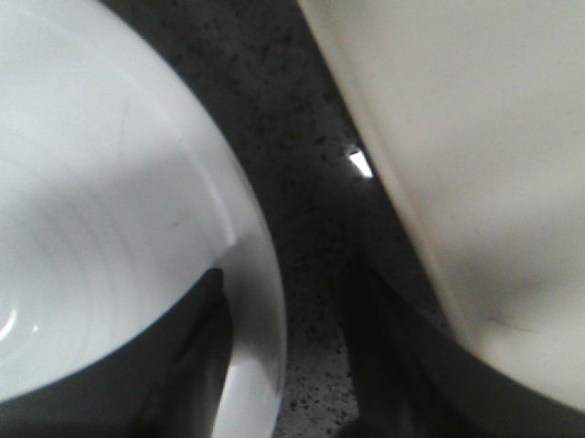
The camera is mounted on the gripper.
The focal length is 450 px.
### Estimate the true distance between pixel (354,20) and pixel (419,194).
4.3cm

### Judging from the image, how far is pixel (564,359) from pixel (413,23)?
9.8cm

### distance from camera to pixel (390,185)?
11.3cm

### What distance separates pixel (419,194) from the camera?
10.6cm

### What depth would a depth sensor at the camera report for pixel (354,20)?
10.2cm

